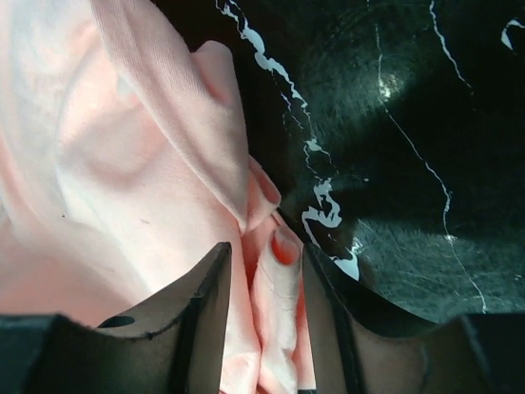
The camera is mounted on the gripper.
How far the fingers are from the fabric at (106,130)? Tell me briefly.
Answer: From the fingertips, the distance to the fabric at (106,130) comes to 12.0 cm.
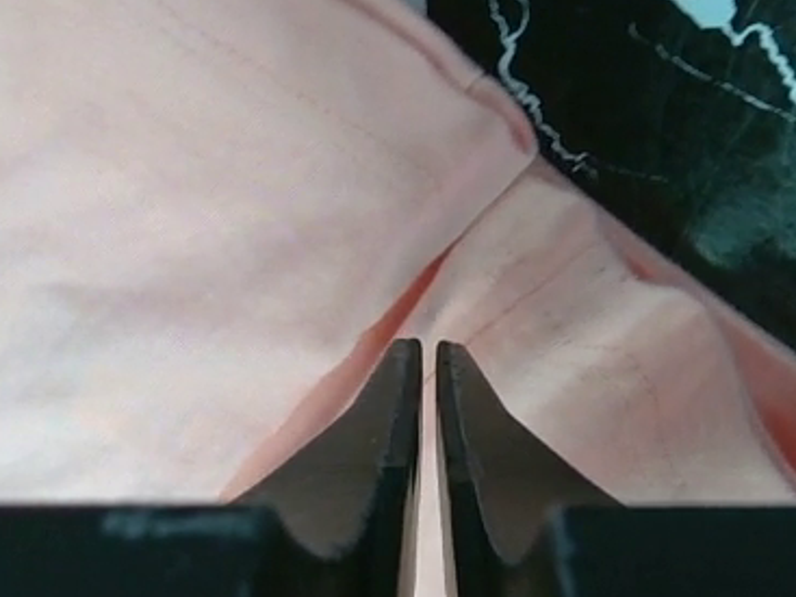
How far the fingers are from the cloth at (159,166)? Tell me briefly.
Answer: From the fingertips, the distance to the cloth at (159,166) comes to 6.8 cm.
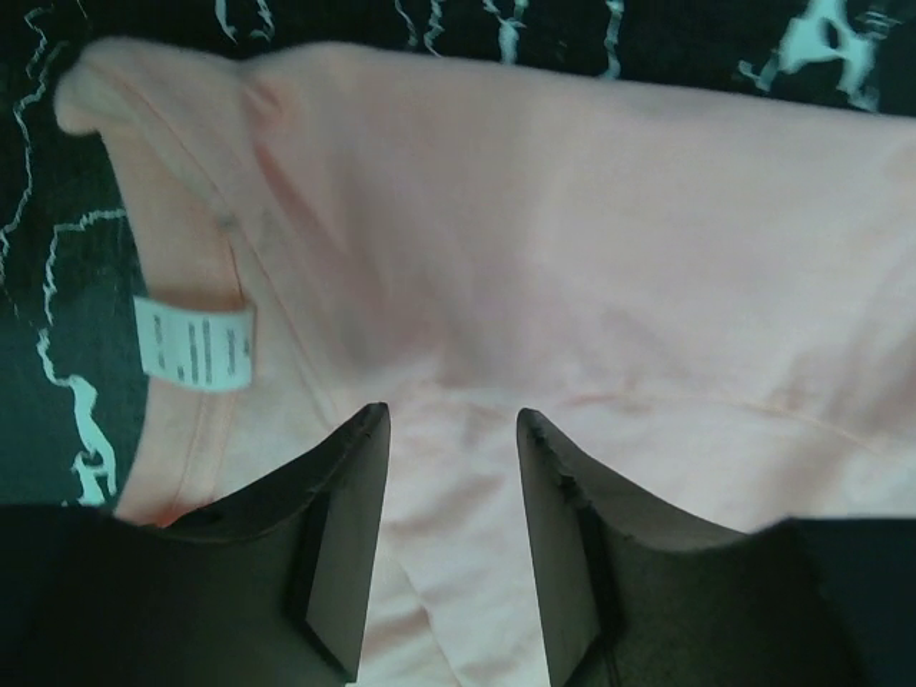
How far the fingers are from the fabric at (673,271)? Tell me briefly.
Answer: From the fingertips, the distance to the fabric at (673,271) comes to 8.8 cm.
